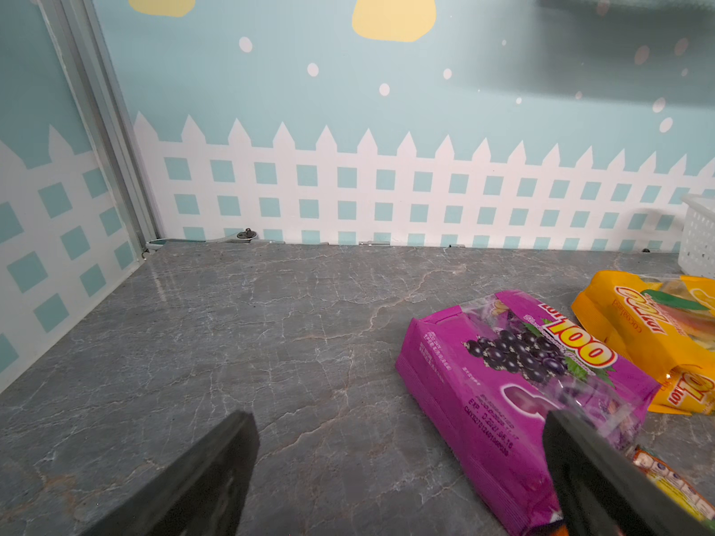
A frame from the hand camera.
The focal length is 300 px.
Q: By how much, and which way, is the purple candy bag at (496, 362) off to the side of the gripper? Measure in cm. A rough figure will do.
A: 8 right
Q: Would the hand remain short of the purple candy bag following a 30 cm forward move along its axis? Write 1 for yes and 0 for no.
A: 0
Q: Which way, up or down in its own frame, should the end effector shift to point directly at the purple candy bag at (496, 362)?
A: down
